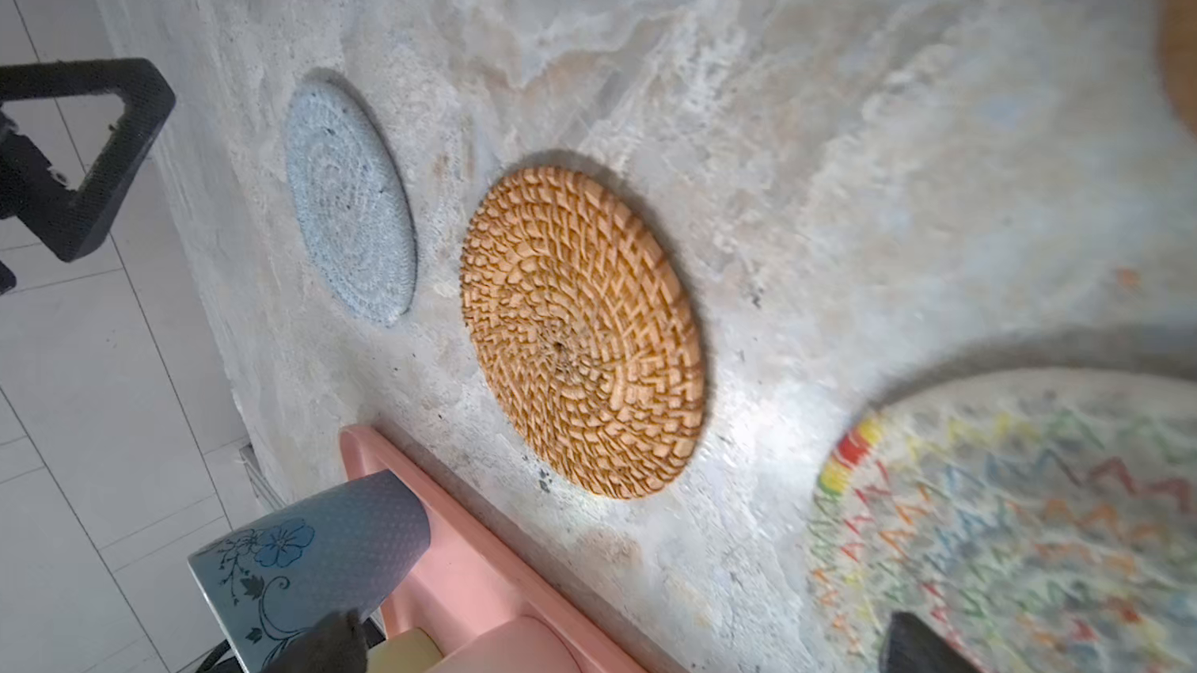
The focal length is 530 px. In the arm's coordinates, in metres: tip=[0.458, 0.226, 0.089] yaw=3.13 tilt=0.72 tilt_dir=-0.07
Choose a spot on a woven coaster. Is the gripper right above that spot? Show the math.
Woven coaster: at (1109, 551)
Going straight down, the gripper lands at: (774, 455)
Error right in the picture ≈ 0.064 m
Error up in the picture ≈ 0.015 m (measured parallel to the ground, though from here the point appears below the landing spot)
Picture right, in the arm's axes = (cos(yaw), sin(yaw)) = (cos(3.13), sin(3.13)) = (-1.000, 0.012)
Picture up, in the arm's axes = (-sin(yaw), cos(yaw)) = (-0.012, -1.000)
Move = error right · picture right + error up · picture up = 0.064 · (-1.000, 0.012) + 0.015 · (-0.012, -1.000) = (-0.064, -0.014) m
Target = tip + move = (0.458, 0.226) + (-0.064, -0.014) = (0.394, 0.212) m
Length of the move = √((-0.064)² + (-0.014)²) = 0.066 m
Lined up (within 0.02 m)? 0.066 ≥ 0.02, so no
